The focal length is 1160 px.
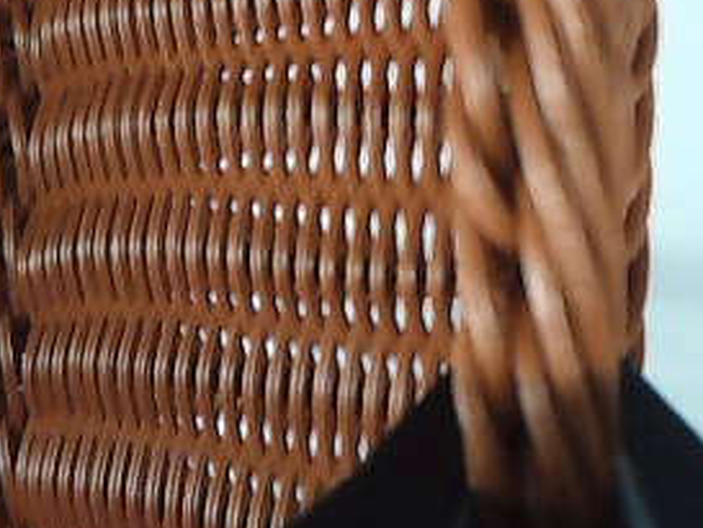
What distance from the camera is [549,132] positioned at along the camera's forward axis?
0.097 m

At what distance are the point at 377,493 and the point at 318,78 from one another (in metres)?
0.119

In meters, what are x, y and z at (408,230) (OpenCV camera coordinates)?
(0.009, -0.005, 0.189)

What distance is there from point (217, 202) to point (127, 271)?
0.098 feet

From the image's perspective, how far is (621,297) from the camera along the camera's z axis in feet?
0.333

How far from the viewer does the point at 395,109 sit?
19.1 centimetres

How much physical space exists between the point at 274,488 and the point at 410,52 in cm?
8.0

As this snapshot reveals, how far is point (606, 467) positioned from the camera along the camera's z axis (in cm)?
9.9

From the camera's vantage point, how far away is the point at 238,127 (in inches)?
8.58

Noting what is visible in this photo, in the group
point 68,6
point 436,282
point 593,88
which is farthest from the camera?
point 68,6

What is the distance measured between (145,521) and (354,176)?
8.3cm

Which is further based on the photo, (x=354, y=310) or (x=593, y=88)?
(x=354, y=310)

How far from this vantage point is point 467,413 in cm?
10.2

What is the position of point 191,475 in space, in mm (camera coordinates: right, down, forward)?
(-28, 38, 227)

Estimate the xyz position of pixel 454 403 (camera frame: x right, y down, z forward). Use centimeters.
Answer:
(1.0, 1.3, 11.2)

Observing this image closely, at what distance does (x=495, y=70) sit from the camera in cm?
9.8

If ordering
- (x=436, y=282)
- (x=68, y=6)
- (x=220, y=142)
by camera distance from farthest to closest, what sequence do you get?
(x=68, y=6), (x=220, y=142), (x=436, y=282)

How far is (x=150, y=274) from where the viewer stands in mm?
236

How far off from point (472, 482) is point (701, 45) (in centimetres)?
23.1

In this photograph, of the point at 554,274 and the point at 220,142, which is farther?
the point at 220,142

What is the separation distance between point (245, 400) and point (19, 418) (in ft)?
0.249

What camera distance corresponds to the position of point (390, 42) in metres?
0.191

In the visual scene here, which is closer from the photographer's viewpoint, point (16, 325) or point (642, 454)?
point (642, 454)
